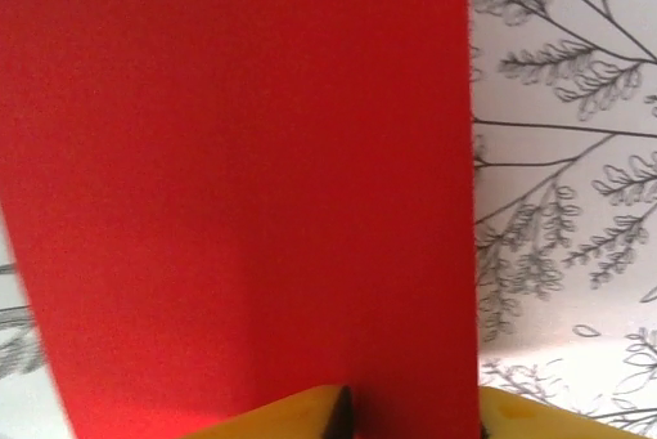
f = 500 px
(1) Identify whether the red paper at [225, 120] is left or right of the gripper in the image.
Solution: left
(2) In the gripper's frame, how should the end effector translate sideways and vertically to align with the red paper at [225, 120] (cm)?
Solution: Move 3.3 centimetres to the left and 4.9 centimetres up.
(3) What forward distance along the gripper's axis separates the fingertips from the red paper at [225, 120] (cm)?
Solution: Still 2.1 centimetres.
